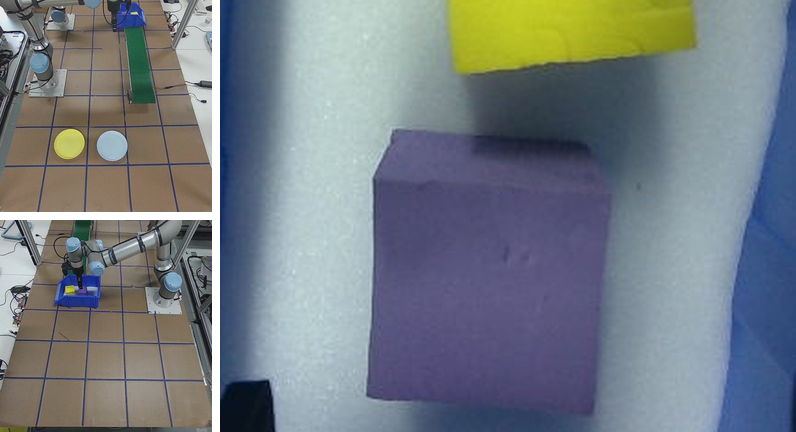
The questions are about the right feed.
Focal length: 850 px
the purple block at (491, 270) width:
5.7 cm.
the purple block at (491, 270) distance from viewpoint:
21.2 cm.
